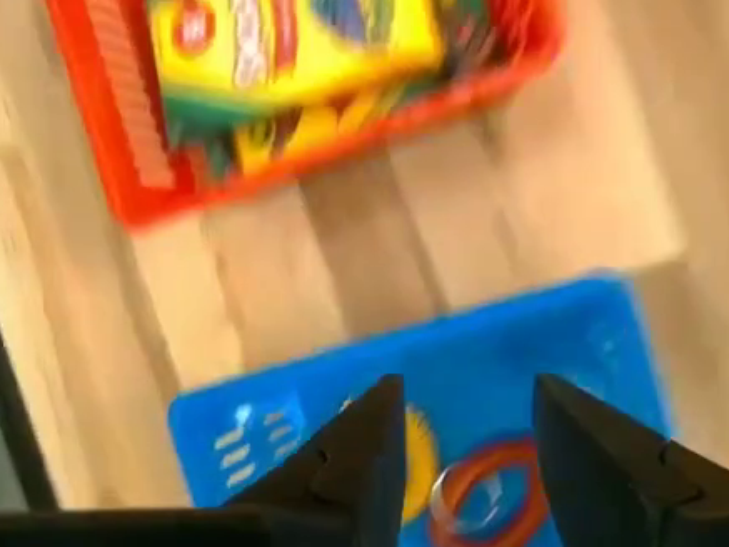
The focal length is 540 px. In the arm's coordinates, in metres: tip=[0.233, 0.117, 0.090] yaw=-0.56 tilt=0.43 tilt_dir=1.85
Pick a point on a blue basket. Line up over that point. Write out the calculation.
Blue basket: at (563, 331)
Where the gripper would land: (541, 330)
Error right in the picture ≈ 0.008 m
Error up in the picture ≈ 0.000 m
Picture right, in the arm's axes = (cos(yaw), sin(yaw)) = (cos(-0.56), sin(-0.56)) = (0.847, -0.531)
Picture up, in the arm's axes = (-sin(yaw), cos(yaw)) = (0.531, 0.847)
Move = error right * picture right + error up * picture up = 0.008 * (0.847, -0.531) + 0.000 * (0.531, 0.847) = (0.007, -0.004) m
New position = tip + move = (0.233, 0.117) + (0.007, -0.004) = (0.240, 0.113) m
Length of the move = sqrt(0.007^2 + (-0.004)^2) = 0.008 m
Already lined up (within 0.02 m)? 0.008 < 0.02, so yes
